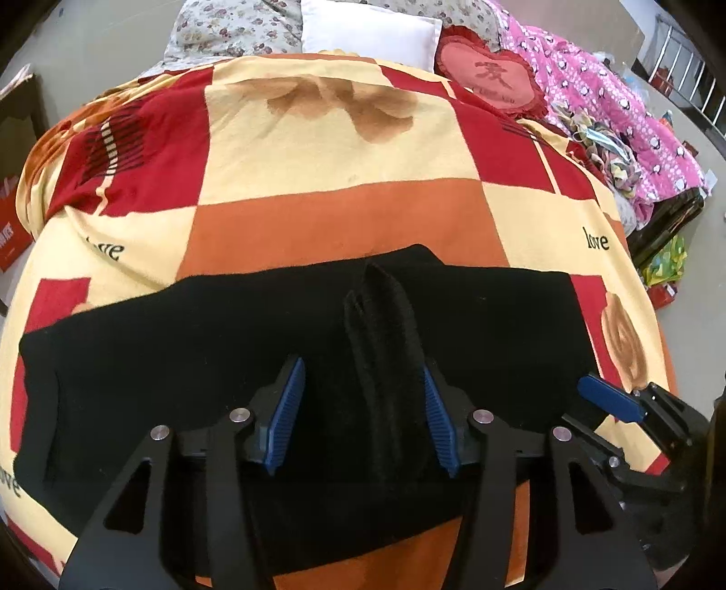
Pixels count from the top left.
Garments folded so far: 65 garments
How big is the depth gap between the spot at pixel x=393, y=175 and the spot at pixel x=267, y=283? Give it in inches.
I'd say 3.7 inches.
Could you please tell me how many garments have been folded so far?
65 garments
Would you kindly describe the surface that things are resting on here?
Things are resting on a bed with a red, orange and cream patterned cover.
How much farther than the spot at pixel x=341, y=410 is the spot at pixel x=492, y=277 from the camera? Give it in inches.
Around 1.7 inches deeper.
For this image, determine the depth of the single upstanding ridge at x=381, y=344. Give it in inches.
Approximately 4.8 inches.
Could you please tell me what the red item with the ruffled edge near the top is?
A cushion
The spot at pixel x=140, y=327 is how far from the camera? Give it in inches.
Estimated at 3.9 inches.
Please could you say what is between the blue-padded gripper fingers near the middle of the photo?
A raised fold of black cloth
